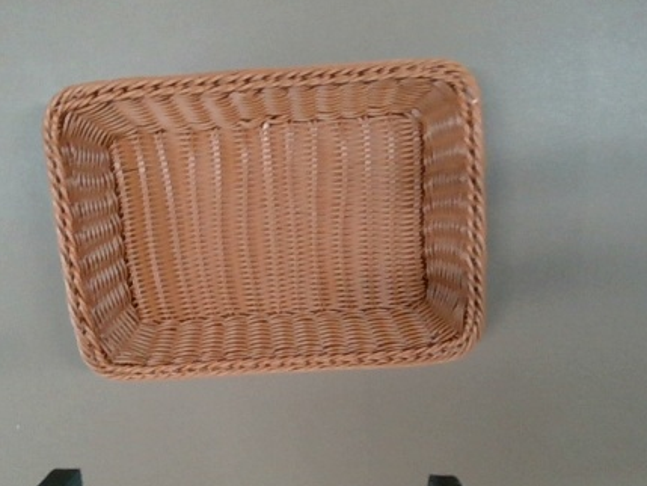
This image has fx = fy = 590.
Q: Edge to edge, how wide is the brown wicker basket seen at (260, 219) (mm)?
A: I'd estimate 243 millimetres.
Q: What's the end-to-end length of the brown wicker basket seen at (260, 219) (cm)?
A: Probably 34.4 centimetres.
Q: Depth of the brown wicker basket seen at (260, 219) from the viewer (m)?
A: 0.530 metres, roughly.
